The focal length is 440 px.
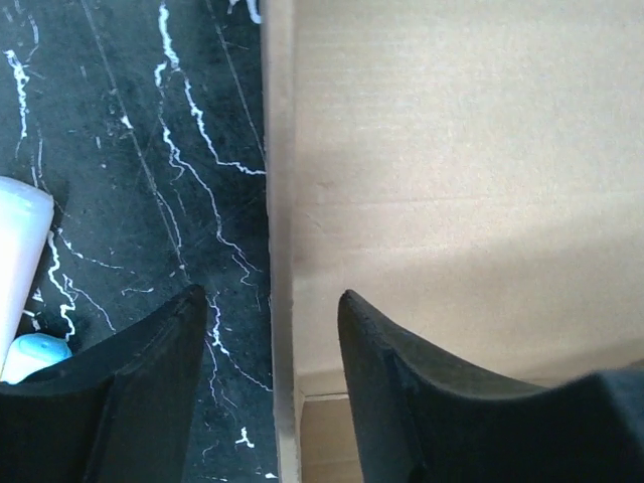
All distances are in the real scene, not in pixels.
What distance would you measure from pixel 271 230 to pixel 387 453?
0.102 m

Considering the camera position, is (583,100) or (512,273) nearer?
(583,100)

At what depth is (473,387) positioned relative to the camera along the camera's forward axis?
0.222 ft

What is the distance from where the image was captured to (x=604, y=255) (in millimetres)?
197

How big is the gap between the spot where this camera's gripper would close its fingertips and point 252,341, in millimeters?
53

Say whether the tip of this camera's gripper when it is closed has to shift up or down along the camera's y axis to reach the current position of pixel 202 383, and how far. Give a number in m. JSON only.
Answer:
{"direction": "down", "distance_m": 0.048}

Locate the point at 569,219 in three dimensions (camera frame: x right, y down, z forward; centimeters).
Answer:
(9.9, -0.9, 18.5)

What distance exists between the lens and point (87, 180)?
0.148m

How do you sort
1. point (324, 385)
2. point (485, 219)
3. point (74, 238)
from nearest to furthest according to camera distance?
point (74, 238) < point (485, 219) < point (324, 385)

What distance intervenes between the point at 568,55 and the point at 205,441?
22.8 centimetres

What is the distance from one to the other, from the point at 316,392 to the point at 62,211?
0.135 metres

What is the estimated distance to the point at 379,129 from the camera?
0.507ft

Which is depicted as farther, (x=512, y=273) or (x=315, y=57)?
(x=512, y=273)

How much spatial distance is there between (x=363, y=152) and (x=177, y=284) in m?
0.090

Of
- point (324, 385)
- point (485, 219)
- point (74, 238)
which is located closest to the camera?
point (74, 238)

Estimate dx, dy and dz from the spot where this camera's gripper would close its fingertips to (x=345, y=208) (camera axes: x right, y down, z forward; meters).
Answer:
(0.027, -0.031, 0.018)

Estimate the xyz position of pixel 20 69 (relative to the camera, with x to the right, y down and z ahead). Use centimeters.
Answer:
(-9.6, -5.5, 12.8)

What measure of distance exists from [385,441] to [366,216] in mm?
101

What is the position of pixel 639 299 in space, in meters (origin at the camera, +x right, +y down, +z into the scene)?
(0.144, 0.026, 0.211)

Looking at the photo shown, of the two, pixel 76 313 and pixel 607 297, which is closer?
pixel 76 313

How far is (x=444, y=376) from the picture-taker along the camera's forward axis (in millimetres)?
77

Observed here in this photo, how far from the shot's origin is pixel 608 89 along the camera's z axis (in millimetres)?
162

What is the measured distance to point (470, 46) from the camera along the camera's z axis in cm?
14.7

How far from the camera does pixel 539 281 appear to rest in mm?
197

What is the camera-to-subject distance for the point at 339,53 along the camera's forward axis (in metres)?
0.141

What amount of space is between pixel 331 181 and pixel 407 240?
4.1cm

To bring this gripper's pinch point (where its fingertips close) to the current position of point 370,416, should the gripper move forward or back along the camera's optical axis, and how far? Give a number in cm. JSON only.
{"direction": "back", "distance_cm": 5.8}
